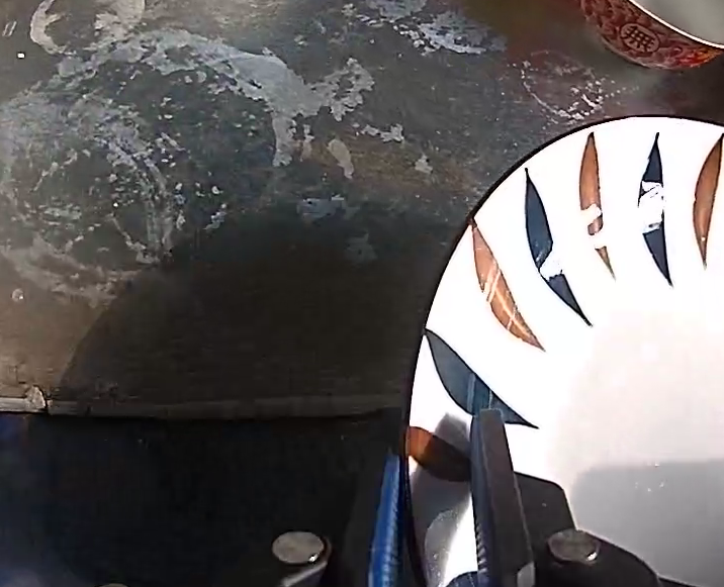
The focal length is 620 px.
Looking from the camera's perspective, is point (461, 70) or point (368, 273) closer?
point (368, 273)

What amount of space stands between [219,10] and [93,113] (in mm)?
79

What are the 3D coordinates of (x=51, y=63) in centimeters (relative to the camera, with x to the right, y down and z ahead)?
(-14.0, -9.8, 23.6)

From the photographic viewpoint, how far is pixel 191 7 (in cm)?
26.0

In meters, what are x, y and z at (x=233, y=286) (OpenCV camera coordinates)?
(-0.044, -0.002, 0.210)

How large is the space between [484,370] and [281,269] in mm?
101

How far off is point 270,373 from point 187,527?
57 mm

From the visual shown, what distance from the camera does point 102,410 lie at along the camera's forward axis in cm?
18.6

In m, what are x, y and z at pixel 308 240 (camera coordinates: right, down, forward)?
(-0.019, -0.019, 0.221)

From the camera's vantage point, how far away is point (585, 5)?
27.0 cm

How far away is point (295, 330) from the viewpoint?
0.207 metres

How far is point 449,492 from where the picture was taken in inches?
4.43

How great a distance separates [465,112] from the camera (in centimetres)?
25.7

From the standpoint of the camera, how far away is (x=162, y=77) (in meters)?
0.241

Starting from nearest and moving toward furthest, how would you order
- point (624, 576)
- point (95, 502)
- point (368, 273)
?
point (624, 576) → point (95, 502) → point (368, 273)

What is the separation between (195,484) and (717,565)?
0.155m

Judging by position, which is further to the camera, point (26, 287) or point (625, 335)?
point (26, 287)

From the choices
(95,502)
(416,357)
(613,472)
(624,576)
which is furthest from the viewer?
(95,502)

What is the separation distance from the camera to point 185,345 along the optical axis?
0.653 ft

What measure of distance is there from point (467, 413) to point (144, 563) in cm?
11.8

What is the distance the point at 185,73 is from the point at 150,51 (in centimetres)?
2.2

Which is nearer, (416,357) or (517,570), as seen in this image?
(517,570)

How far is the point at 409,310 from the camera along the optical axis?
8.51 inches
